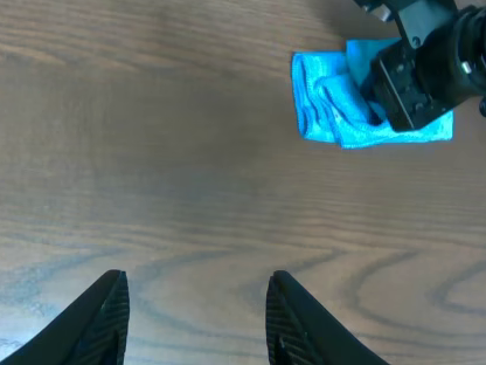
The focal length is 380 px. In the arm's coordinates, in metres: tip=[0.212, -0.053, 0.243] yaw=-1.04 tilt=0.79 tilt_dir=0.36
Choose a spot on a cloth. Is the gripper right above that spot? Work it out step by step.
Cloth: pixel (325, 108)
Where the gripper would land: (140, 283)
Offset right in the picture ≈ 0.177 m
Offset up in the picture ≈ 0.172 m
Picture right, in the arm's axes = (cos(yaw), sin(yaw)) = (cos(-1.04), sin(-1.04)) = (0.506, -0.862)
Picture up, in the arm's axes = (-sin(yaw), cos(yaw)) = (0.862, 0.506)
Move = offset right · picture right + offset up · picture up = 0.177 · (0.506, -0.862) + 0.172 · (0.862, 0.506) = (0.238, -0.066) m
Target = tip + move = (0.212, -0.053) + (0.238, -0.066) = (0.450, -0.119) m
Distance to move = √(0.238² + (-0.066)²) = 0.247 m
Lined up (within 0.02 m)? 0.247 ≥ 0.02, so no
